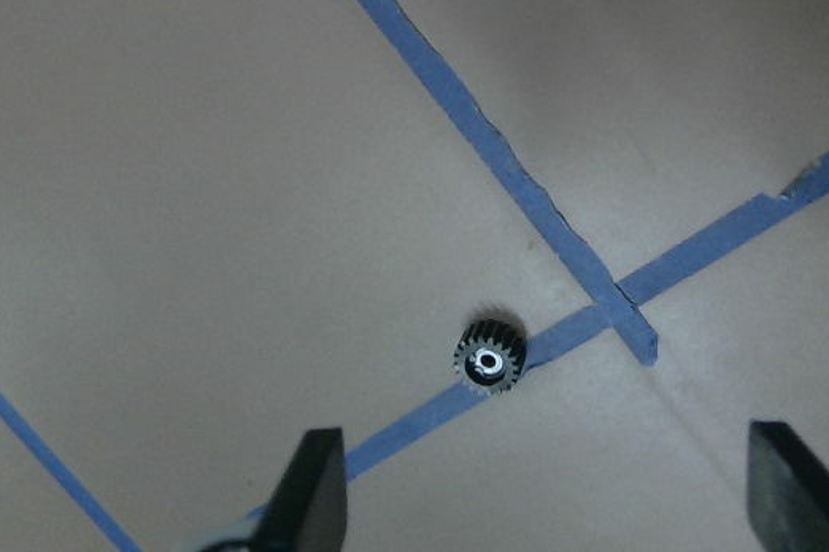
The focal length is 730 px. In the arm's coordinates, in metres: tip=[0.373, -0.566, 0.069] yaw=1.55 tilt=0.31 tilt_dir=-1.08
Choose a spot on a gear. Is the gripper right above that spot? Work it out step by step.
Gear: pixel (489, 357)
Spot straight below the gripper: (590, 317)
Error right in the image ≈ -0.032 m
Error up in the image ≈ -0.015 m
Image right, in the arm's axes = (cos(yaw), sin(yaw)) = (cos(1.55), sin(1.55)) = (0.021, 1.000)
Image up, in the arm's axes = (-sin(yaw), cos(yaw)) = (-1.000, 0.021)
Move = error right · image right + error up · image up = -0.032 · (0.021, 1.000) + (-0.015) · (-1.000, 0.021) = (0.014, -0.032) m
New position = tip + move = (0.373, -0.566) + (0.014, -0.032) = (0.387, -0.598) m
Distance to move = √(0.014² + (-0.032)²) = 0.035 m
Lined up (within 0.02 m)? 0.035 ≥ 0.02, so no
